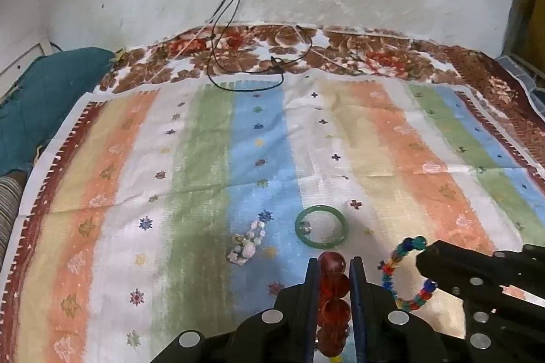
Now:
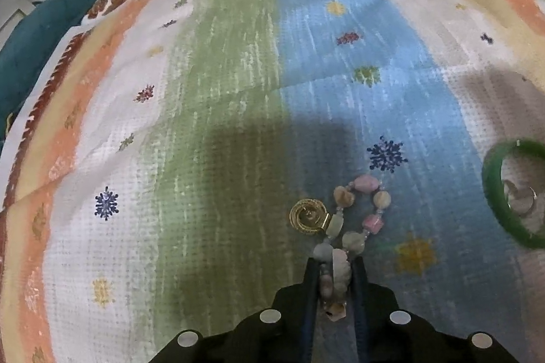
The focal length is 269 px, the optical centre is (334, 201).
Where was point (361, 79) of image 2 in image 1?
[259, 185]
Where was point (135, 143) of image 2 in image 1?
[160, 200]
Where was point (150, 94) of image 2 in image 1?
[163, 176]
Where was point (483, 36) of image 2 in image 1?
[334, 156]
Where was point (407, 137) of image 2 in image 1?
[274, 210]
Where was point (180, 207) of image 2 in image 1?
[184, 228]
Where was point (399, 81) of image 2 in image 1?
[276, 186]
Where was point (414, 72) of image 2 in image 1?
[285, 181]
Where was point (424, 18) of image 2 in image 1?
[302, 149]
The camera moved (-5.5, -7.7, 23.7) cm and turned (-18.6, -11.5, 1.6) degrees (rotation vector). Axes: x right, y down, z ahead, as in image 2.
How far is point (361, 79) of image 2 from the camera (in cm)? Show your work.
Same point in image 1: (259, 185)
Lens distortion: too large to triangulate
Depth: about 16.7 cm
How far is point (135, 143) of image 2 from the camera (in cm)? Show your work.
Same point in image 1: (160, 200)
Lens distortion: too large to triangulate
Depth: about 15.7 cm
